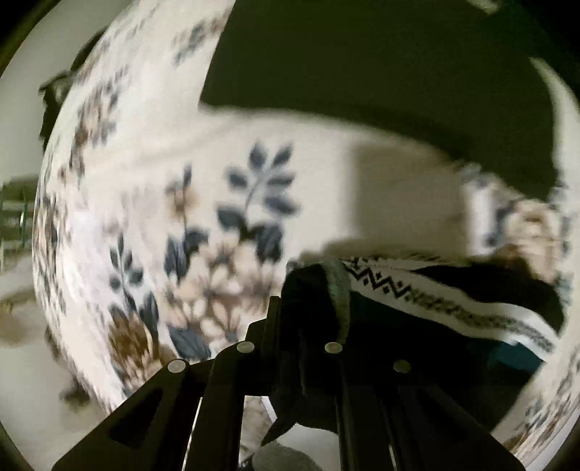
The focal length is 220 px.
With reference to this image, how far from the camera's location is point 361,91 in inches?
4.82

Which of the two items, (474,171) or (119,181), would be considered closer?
(474,171)

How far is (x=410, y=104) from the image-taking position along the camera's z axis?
4.63 inches

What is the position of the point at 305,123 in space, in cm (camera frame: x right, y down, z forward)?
(1.0, -8.1, 13.8)

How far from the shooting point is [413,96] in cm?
11.5

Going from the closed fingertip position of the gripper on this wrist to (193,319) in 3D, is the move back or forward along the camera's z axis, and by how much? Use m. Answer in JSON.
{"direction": "forward", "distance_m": 0.035}

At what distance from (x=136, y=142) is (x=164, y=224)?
0.326 feet

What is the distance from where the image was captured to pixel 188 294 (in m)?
0.163

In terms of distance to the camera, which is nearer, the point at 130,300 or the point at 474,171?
the point at 474,171

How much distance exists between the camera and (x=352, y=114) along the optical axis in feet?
0.428

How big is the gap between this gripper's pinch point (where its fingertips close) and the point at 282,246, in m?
0.039

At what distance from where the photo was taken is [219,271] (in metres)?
0.157

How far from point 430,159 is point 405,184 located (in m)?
0.029

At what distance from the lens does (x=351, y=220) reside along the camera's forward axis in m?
0.139

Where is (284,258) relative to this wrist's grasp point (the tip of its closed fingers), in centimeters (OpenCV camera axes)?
(-0.6, -2.5, 1.8)

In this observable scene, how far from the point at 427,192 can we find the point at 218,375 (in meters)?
0.155

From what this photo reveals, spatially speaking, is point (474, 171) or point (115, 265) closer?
point (474, 171)

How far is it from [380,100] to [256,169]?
3.97 inches

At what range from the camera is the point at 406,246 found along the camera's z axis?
13.3cm

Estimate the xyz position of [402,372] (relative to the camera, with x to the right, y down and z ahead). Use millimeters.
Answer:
(38, 45, 60)

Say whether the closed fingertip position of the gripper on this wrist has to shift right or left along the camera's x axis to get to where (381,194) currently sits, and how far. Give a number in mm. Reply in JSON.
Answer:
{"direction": "right", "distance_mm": 57}

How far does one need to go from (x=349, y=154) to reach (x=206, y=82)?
5.43 inches

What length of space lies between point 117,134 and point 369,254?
0.288 meters

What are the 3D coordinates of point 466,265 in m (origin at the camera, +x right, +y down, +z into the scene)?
(0.124, 0.017, 0.122)

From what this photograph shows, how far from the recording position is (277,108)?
140 mm
